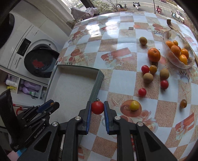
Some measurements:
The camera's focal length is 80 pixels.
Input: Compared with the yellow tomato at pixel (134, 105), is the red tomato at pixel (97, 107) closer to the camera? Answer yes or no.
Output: yes
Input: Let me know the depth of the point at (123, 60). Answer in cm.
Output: The depth is 20.0 centimetres.
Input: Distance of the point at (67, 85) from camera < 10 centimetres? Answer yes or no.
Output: no
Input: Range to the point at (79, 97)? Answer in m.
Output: Depth: 0.227 metres.
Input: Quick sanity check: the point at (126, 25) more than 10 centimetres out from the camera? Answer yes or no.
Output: yes
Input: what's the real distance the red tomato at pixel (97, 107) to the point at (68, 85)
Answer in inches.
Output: Close to 7.4 inches.
